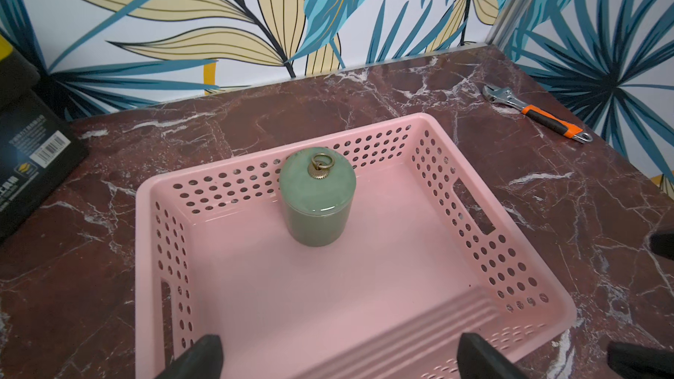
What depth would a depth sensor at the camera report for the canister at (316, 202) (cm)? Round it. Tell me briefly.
I'd estimate 24 cm.
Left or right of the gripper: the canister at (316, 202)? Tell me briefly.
My answer: left.
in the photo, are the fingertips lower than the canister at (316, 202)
Yes.
